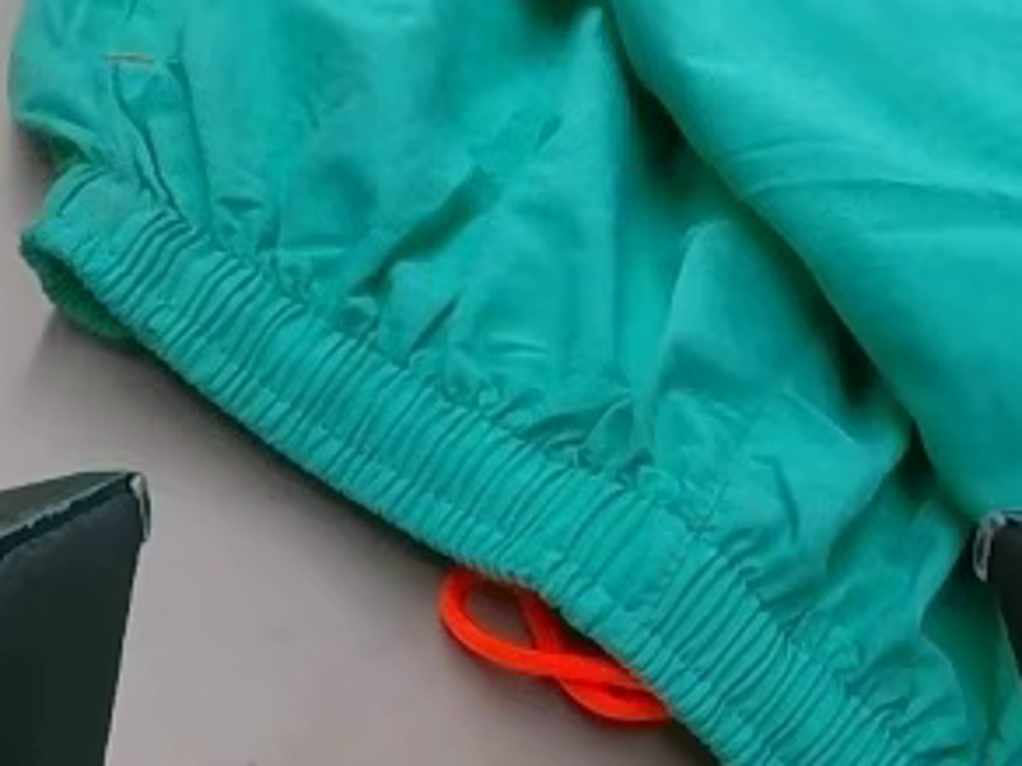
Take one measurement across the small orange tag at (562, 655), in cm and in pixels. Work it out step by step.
Real size ≈ 4.1 cm
Endpoints: (440, 595), (666, 707)
Apparent size = √((666 - 440)² + (707 - 595)²) = 252 px
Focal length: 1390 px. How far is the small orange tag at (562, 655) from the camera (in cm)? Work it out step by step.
Depth = focal length · real size / apparent size = 1390 · 4.1 / 252 = 22.6 cm
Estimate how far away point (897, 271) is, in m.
0.236
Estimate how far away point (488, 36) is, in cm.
29.1
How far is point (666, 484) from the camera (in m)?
0.228
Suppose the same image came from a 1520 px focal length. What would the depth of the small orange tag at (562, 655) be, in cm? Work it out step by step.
Depth = focal length · real size / apparent size = 1520 · 4.1 / 252 = 24.7 cm
